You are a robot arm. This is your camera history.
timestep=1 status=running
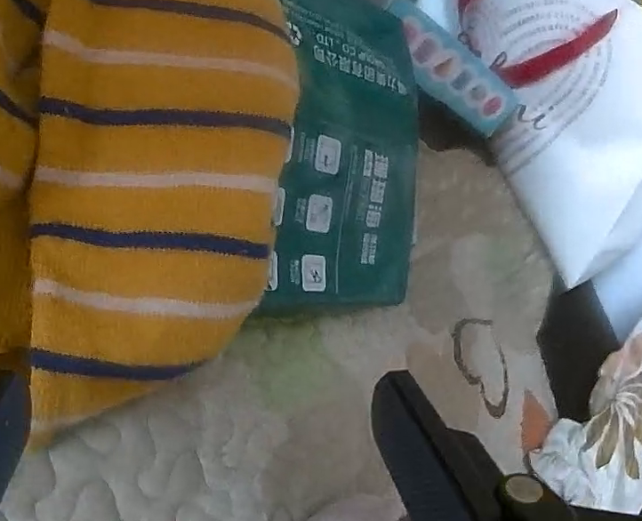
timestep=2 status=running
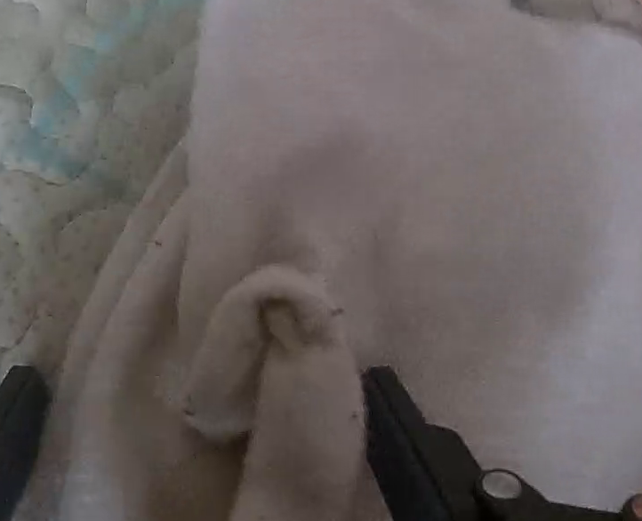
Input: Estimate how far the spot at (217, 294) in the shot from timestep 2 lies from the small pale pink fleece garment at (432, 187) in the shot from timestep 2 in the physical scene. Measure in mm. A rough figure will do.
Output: Roughly 71 millimetres in a straight line.
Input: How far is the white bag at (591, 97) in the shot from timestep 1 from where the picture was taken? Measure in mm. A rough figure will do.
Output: 512 millimetres, roughly.
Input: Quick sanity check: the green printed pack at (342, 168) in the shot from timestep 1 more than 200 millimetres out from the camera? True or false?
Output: true
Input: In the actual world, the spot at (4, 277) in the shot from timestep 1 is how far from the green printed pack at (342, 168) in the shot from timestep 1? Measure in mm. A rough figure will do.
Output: Close to 214 millimetres.
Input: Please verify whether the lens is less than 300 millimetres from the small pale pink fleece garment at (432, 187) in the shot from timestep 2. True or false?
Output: true
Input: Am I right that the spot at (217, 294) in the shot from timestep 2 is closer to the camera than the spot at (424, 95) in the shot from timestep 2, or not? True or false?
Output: true
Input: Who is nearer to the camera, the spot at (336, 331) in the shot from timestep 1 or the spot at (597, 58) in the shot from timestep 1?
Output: the spot at (336, 331) in the shot from timestep 1
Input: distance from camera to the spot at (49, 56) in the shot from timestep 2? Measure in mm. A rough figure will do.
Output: Depth: 136 millimetres.
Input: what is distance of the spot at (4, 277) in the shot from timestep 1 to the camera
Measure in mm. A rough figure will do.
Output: That's 137 millimetres.
